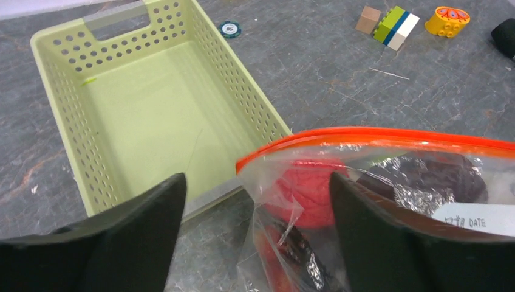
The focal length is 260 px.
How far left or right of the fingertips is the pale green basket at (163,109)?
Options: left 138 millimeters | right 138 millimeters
left 138 millimeters
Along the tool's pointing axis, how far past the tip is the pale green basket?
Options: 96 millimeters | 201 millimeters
201 millimeters
